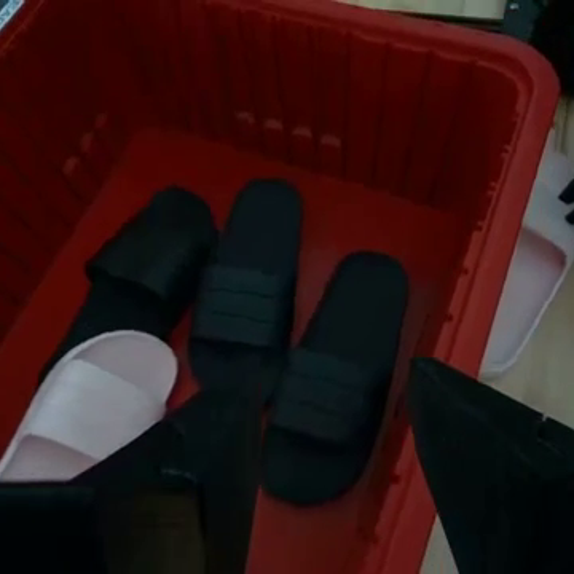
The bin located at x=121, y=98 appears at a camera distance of 22 inches.
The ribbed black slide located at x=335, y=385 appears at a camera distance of 16 inches.
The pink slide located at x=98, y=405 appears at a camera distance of 15 inches.
